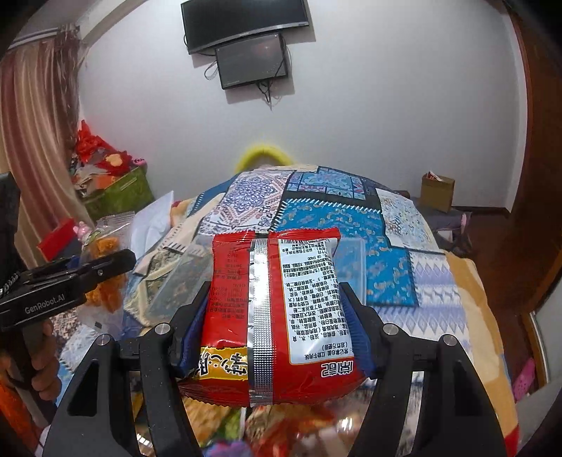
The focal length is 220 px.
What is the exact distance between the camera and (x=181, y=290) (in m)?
0.354

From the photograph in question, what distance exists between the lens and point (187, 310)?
0.280 ft

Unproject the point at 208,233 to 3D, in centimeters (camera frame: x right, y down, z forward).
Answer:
(-14.5, 0.0, 46.3)

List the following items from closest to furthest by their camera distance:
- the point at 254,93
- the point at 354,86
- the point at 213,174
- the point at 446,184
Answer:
the point at 446,184, the point at 354,86, the point at 254,93, the point at 213,174

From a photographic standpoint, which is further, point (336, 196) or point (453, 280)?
point (336, 196)

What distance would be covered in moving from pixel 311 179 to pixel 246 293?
0.485 metres

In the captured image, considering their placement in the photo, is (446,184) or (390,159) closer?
(446,184)

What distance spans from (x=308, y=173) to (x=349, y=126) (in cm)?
79.2

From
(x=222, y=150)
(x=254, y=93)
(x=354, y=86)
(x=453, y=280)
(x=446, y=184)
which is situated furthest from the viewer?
(x=222, y=150)

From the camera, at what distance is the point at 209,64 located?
99.4 centimetres

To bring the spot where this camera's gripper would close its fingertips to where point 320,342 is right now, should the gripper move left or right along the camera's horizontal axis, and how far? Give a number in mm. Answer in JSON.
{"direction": "right", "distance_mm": 17}

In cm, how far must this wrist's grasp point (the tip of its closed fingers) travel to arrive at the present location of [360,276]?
12.5

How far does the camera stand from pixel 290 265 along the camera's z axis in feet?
0.362

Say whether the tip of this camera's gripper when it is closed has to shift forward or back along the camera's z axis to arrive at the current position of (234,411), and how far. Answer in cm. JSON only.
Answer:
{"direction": "forward", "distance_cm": 2.6}

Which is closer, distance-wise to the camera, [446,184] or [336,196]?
[336,196]

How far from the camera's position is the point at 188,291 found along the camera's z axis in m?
0.349

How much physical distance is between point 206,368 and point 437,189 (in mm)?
1290

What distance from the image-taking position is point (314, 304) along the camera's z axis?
0.093m

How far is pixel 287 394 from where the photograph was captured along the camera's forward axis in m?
0.071

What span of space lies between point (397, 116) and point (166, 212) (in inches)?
53.03

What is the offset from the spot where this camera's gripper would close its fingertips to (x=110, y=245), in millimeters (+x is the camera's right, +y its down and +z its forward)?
(-144, -26, 20)

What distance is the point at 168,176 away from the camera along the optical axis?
1.520 m

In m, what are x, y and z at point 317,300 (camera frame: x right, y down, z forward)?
(0.020, 0.030, 0.095)

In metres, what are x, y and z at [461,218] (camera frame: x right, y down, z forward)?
(1.044, -0.082, 0.880)

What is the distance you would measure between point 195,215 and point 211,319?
488 mm

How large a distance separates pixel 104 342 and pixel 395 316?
0.950 feet

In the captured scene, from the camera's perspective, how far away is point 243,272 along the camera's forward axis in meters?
0.109
